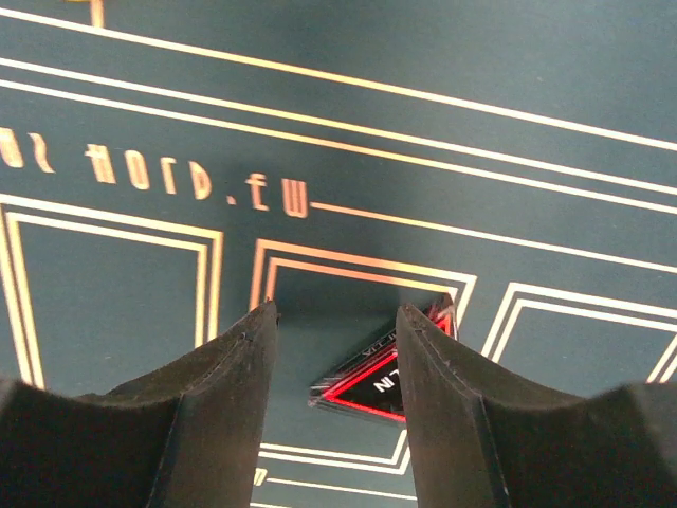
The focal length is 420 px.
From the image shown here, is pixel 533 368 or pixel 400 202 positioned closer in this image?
pixel 400 202

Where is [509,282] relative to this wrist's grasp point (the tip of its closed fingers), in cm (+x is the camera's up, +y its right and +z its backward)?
(1.1, 6.3, -0.1)

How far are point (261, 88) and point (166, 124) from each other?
3.2 centimetres

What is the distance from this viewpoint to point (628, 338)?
0.160m

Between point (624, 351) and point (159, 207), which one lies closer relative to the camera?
point (159, 207)

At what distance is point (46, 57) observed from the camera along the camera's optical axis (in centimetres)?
11.9

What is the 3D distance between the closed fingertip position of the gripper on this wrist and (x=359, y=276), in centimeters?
1.6

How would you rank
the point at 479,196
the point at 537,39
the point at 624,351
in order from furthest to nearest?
the point at 624,351 > the point at 479,196 > the point at 537,39

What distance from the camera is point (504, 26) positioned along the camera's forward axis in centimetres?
11.5

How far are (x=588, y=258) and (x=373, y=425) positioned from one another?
0.109 meters

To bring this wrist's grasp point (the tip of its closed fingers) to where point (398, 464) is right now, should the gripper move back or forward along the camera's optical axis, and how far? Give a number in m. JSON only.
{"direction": "forward", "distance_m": 0.043}

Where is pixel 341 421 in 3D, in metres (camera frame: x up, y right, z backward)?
(-0.071, 0.001, -0.180)

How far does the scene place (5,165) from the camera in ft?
0.437

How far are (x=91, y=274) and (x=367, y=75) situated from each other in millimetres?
119

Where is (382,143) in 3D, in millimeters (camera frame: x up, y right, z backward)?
(36, 14, -129)

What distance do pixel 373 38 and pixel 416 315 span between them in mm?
82

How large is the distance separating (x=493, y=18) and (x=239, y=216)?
9.6 centimetres

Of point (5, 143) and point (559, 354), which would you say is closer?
point (5, 143)

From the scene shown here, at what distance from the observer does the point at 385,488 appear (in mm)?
199

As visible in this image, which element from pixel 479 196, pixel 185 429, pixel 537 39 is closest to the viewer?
pixel 185 429

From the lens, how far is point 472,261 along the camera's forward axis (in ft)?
0.481

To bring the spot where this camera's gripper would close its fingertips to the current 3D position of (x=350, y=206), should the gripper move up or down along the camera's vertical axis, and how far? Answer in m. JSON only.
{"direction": "up", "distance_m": 0.037}

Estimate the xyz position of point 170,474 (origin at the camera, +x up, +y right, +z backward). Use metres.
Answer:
(-0.032, -0.025, -0.061)

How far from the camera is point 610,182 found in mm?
134

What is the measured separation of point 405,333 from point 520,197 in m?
0.059

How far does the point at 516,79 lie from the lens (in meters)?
0.121

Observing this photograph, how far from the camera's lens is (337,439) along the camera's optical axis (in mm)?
185
